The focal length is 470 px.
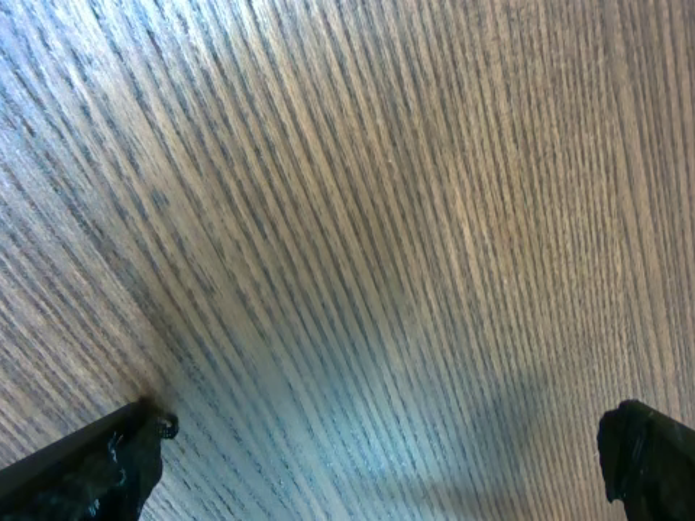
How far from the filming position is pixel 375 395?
11.4 centimetres

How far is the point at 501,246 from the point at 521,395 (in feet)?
0.149

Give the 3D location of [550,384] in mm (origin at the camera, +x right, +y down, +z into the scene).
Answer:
(56, 34, 125)

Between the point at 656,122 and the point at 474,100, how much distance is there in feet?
0.157

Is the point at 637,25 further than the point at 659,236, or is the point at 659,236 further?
the point at 659,236

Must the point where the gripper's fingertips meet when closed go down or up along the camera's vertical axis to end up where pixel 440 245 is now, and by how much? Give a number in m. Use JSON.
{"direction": "up", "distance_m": 0.037}

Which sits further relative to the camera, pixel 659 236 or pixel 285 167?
pixel 659 236

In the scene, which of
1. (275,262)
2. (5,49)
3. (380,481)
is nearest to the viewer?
(5,49)

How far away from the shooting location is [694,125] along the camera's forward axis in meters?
0.106

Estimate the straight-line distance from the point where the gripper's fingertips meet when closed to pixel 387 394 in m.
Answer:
0.020

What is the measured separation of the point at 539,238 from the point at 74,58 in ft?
0.320

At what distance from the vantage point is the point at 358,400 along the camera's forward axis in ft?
0.371

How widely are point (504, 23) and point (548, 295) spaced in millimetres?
64

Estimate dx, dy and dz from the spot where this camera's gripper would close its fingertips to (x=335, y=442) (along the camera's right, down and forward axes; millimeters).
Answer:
(-10, 11, 21)

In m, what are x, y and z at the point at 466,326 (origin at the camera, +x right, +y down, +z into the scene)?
(0.029, 0.016, 0.112)

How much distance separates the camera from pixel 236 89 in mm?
85

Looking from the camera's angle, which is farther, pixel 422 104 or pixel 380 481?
pixel 380 481

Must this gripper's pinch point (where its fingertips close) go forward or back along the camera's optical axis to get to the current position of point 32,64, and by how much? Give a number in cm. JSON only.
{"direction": "back", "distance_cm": 1.7}

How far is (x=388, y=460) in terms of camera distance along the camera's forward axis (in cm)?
12.2

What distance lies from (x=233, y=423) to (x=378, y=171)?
0.065 m

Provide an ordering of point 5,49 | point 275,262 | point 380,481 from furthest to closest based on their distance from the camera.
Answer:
point 380,481 → point 275,262 → point 5,49

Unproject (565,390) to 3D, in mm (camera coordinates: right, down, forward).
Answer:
(61, 37, 127)

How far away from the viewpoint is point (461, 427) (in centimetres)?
12.4

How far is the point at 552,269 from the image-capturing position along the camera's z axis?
0.368ft

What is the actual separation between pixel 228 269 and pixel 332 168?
29 mm

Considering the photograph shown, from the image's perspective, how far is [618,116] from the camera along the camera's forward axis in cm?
10.1

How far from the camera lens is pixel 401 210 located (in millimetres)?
99
